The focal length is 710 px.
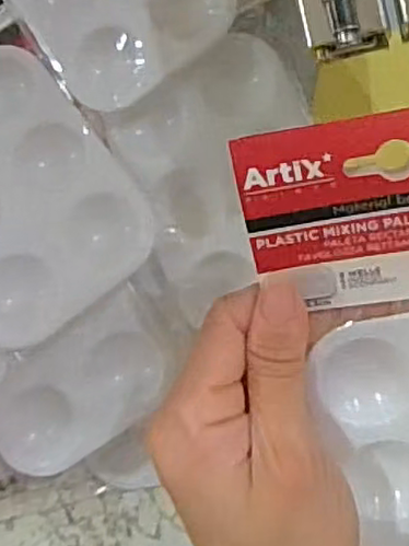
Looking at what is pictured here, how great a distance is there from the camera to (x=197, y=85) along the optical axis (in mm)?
306

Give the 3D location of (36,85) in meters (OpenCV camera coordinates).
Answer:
(-0.076, -0.085, 0.323)

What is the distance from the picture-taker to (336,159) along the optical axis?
21.5cm

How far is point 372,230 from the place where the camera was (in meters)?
0.224

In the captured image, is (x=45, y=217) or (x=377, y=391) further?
(x=45, y=217)

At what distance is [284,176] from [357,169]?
23mm

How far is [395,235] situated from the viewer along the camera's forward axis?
0.736ft

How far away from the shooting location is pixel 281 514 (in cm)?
22.5

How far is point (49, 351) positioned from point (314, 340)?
0.132 m

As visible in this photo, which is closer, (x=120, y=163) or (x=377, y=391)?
(x=377, y=391)

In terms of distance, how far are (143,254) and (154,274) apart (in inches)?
0.41

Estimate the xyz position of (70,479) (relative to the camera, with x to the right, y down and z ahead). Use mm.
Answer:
(-67, 102, 400)

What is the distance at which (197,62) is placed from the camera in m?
0.303

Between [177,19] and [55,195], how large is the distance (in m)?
0.094

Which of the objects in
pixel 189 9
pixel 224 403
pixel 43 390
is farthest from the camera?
pixel 43 390

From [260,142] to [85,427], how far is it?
6.84 inches

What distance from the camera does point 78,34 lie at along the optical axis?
0.311 meters

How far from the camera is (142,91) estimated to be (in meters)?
0.309

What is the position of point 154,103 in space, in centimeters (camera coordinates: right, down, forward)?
(-2.2, -7.5, 31.0)

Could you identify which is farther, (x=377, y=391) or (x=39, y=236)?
(x=39, y=236)

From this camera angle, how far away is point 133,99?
0.310 meters

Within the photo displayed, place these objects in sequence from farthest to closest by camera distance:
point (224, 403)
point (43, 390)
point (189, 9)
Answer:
1. point (43, 390)
2. point (189, 9)
3. point (224, 403)

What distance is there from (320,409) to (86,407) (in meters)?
0.124
